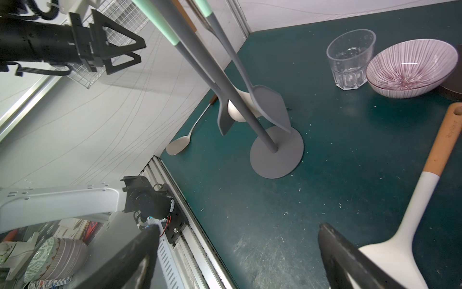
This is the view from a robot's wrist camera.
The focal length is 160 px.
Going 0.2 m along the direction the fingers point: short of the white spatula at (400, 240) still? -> no
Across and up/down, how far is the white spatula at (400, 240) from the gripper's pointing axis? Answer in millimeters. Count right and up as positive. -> (223, -127)
